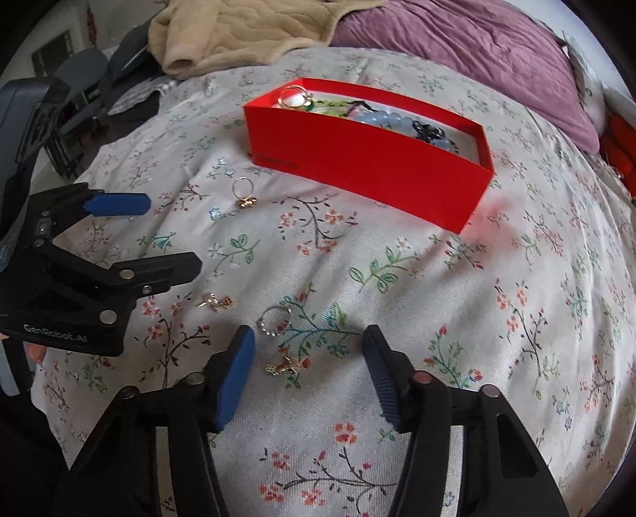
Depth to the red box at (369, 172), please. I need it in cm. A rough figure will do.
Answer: It's about 15 centimeters away.
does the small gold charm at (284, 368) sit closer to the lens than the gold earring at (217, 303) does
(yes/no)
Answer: Yes
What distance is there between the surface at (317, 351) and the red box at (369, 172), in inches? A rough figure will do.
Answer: Best guess: 5 inches.
